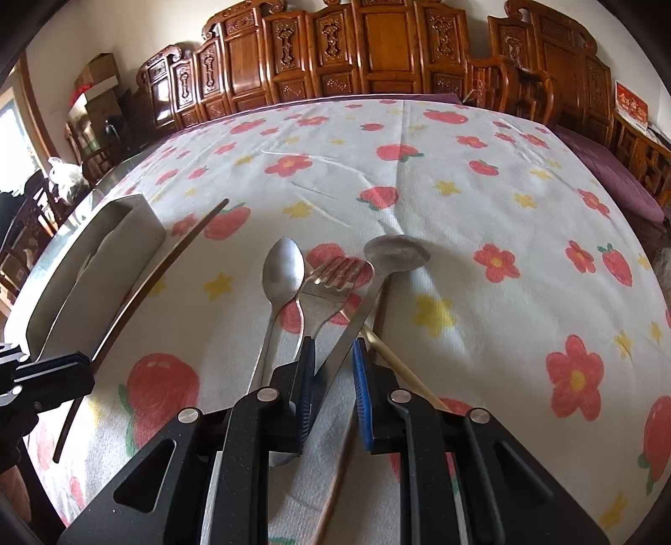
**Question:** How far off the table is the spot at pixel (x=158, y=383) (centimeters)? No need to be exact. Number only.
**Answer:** 0

